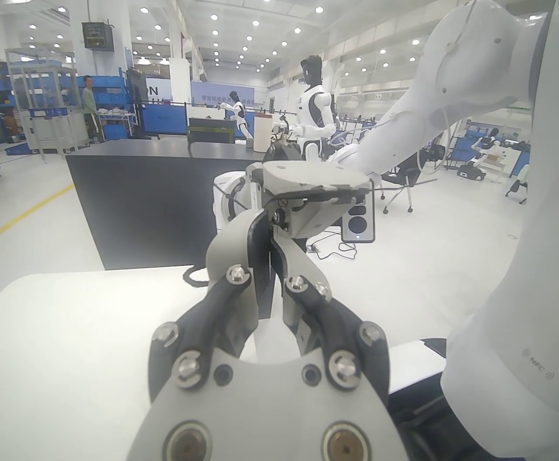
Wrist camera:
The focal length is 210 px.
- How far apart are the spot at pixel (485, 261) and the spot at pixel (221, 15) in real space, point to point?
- Around 823.4 cm.
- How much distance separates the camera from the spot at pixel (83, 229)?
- Around 193.6 cm.
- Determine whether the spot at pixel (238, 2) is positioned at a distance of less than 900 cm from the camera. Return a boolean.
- True
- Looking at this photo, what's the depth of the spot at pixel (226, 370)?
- Around 6.5 cm.
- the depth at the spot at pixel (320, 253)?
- Around 193.0 cm.
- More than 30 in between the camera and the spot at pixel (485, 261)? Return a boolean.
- True
